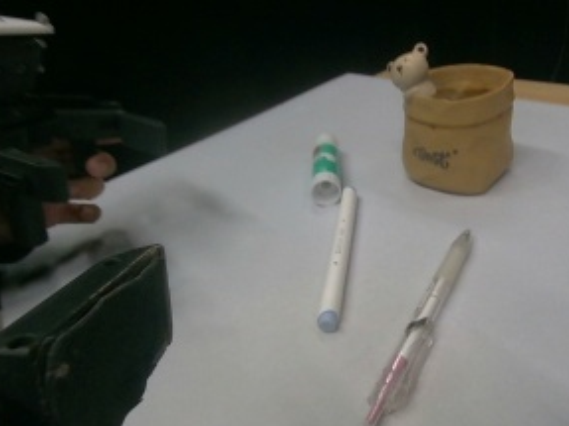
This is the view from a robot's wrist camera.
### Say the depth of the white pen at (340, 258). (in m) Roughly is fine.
About 0.28 meters

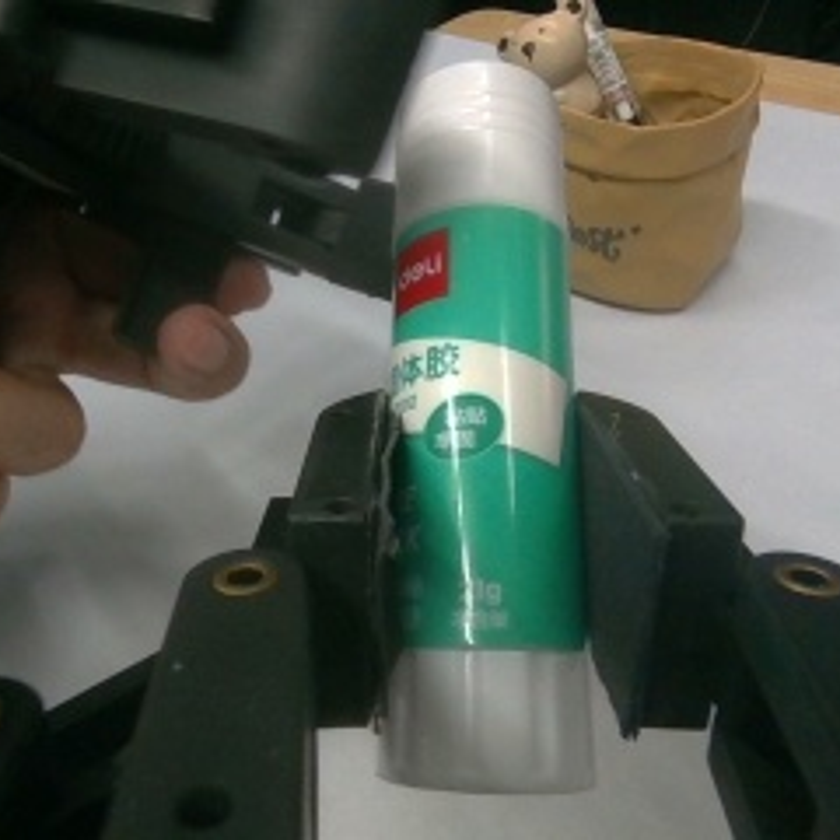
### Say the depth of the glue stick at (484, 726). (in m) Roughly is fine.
About 0.07 meters

